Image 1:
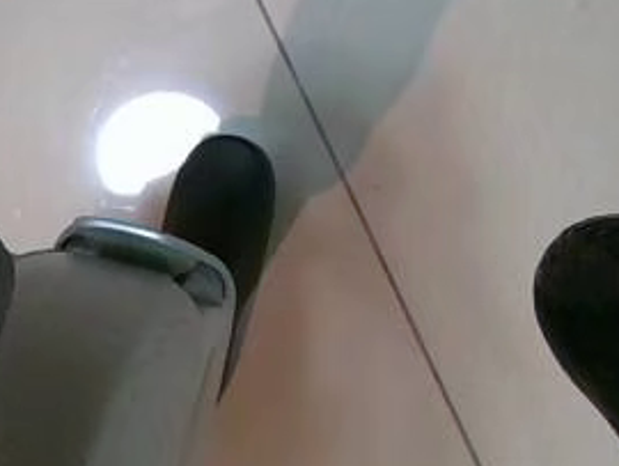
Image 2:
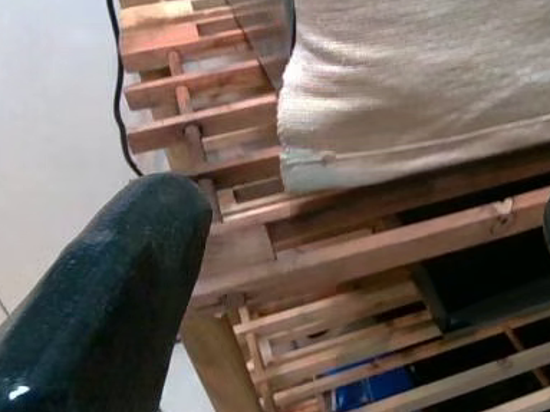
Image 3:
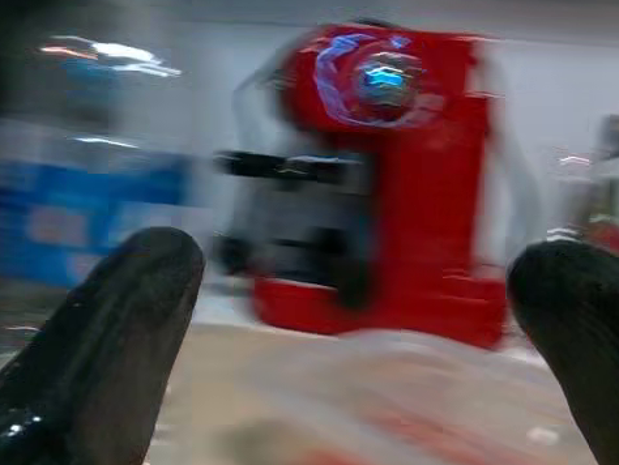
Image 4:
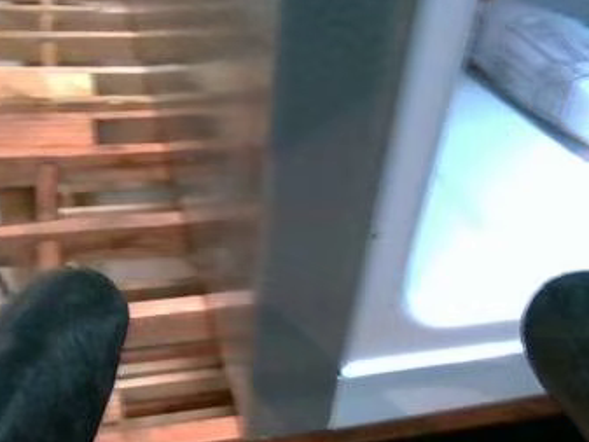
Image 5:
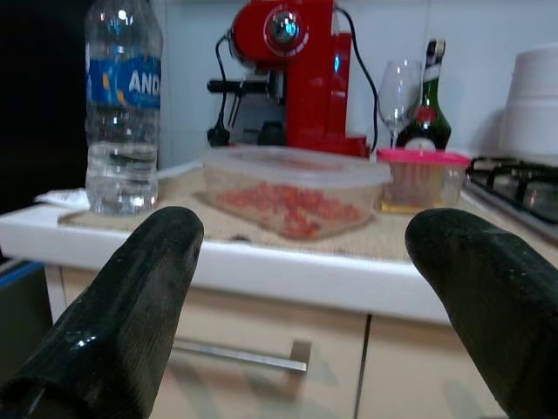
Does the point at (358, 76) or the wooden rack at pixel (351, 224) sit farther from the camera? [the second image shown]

the wooden rack at pixel (351, 224)

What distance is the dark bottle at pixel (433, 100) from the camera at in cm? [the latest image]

65 centimetres

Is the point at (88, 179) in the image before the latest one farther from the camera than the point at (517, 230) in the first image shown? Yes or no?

no

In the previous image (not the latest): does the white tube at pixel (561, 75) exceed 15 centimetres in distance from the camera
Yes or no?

yes

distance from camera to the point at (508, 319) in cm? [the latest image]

6 centimetres

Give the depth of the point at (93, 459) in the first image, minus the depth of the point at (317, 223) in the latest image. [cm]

-16 centimetres

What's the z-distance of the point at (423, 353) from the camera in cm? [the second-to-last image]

17 centimetres

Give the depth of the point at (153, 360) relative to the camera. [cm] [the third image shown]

8 centimetres

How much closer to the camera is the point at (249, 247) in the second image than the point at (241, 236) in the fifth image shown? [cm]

5 centimetres

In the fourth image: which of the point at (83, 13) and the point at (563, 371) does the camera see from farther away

the point at (83, 13)

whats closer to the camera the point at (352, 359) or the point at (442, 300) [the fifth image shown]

the point at (442, 300)

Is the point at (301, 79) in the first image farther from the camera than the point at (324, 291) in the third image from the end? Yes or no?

yes

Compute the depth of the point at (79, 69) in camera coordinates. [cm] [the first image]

59 centimetres

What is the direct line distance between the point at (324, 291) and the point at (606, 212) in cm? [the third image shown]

35 centimetres

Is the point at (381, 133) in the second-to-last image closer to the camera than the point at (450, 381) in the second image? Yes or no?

yes

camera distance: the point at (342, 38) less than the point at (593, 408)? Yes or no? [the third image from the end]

no

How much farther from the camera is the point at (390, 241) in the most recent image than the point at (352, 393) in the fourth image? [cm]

13 centimetres

